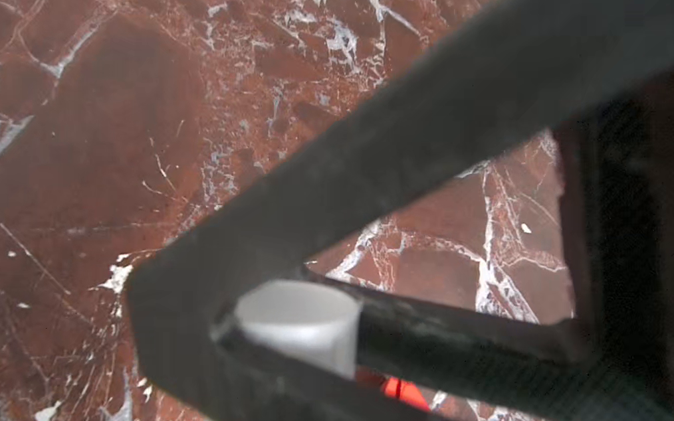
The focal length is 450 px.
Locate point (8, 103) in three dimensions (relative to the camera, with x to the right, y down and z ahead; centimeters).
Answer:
(-13.4, -4.1, 16.8)

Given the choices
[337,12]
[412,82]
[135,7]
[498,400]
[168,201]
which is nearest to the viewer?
[412,82]

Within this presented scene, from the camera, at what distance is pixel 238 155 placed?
0.703 feet

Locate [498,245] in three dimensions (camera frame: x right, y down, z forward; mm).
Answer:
(94, 20, 283)

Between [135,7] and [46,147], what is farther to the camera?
[135,7]

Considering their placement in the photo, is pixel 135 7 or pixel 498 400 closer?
pixel 498 400

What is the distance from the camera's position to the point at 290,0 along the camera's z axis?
273 millimetres

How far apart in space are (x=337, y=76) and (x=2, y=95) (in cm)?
17.2

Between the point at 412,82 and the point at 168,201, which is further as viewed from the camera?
the point at 168,201

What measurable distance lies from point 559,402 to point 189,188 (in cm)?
16.1

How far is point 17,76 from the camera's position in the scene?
0.17 m

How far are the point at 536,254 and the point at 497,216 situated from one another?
3.4 cm

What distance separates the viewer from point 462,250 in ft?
0.88

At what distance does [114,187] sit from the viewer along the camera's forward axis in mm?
178

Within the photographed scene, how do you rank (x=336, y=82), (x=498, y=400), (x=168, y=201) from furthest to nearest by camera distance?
(x=336, y=82) → (x=168, y=201) → (x=498, y=400)

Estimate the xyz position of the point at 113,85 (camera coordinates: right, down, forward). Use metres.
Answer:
(-0.103, -0.054, 0.194)

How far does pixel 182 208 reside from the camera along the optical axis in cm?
19.0

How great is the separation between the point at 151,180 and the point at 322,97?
111 mm

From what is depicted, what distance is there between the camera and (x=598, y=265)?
0.231ft

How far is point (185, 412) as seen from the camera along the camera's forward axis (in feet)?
0.53

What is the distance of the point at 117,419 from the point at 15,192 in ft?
0.29

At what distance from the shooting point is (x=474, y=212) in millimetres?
283

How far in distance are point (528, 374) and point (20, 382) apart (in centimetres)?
15.4
